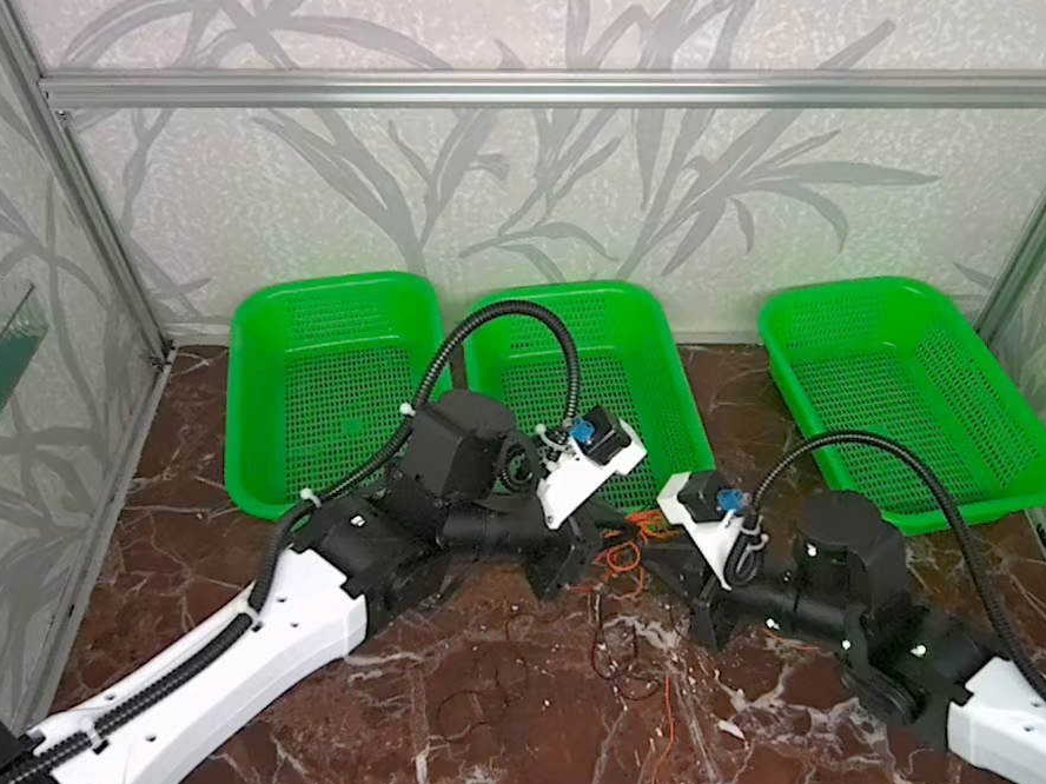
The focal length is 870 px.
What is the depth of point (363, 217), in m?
1.12
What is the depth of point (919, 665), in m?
0.57
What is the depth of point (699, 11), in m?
0.93
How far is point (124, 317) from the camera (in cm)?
119.0
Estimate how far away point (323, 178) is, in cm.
108.2
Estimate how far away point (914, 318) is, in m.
1.18
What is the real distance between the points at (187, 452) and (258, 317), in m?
0.21
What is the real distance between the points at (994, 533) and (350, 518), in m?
0.82
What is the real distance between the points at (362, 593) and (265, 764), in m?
0.44
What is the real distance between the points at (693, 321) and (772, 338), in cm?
16.8
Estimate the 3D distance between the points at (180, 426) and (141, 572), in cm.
22.0
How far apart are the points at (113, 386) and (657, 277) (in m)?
0.76
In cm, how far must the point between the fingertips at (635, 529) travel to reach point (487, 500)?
16.1
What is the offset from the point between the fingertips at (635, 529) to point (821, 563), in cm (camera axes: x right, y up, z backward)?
11.4, -0.8, 12.3
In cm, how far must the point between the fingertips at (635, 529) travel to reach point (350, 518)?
26.1
